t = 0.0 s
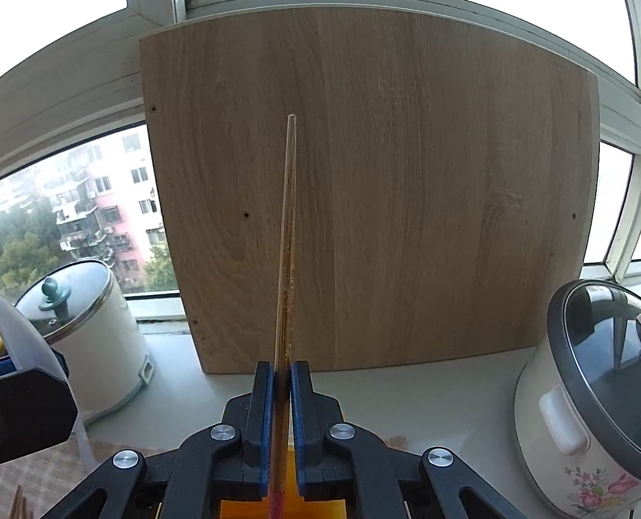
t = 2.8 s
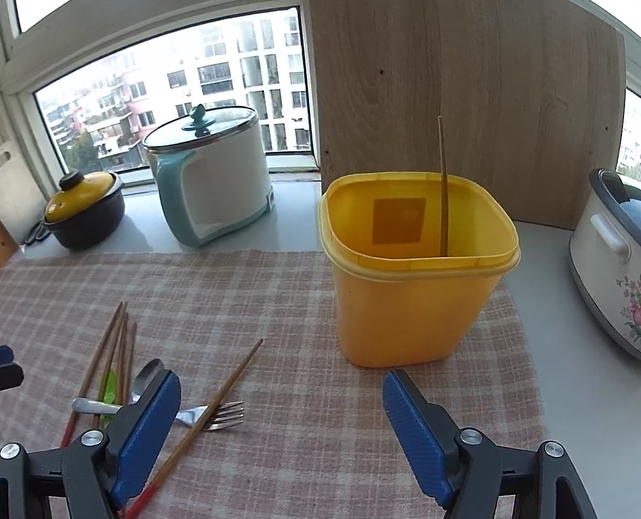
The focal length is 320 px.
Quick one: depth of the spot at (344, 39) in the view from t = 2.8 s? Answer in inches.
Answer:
about 13.7 in
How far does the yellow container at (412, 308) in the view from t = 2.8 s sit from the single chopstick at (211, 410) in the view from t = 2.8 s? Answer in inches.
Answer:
about 7.4 in
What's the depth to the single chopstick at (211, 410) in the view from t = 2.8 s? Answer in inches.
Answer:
about 9.5 in
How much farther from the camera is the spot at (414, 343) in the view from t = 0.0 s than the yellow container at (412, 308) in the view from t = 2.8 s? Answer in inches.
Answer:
6.8 in
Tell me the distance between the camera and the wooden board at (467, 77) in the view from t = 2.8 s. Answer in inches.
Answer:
about 14.0 in
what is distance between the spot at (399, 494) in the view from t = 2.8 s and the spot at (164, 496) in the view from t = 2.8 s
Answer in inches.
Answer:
about 7.6 in
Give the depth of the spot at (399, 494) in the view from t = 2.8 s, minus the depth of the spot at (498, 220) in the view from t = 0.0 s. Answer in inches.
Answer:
-5.0 in
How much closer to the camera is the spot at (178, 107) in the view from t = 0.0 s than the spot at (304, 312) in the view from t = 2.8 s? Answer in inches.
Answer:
3.0 in
